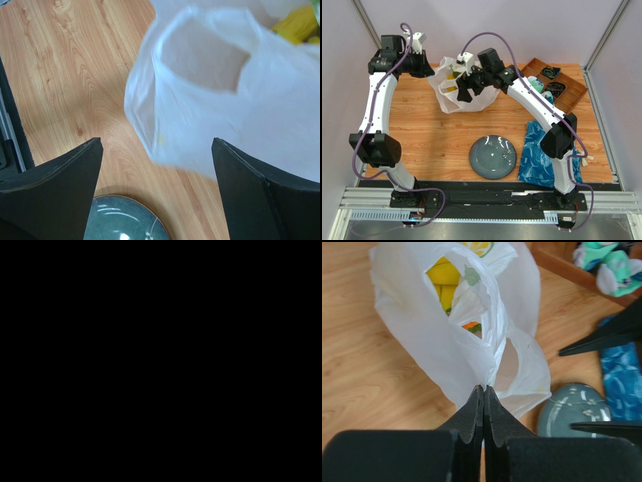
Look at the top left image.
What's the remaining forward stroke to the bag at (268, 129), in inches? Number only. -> 2.9
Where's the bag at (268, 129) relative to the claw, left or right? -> right
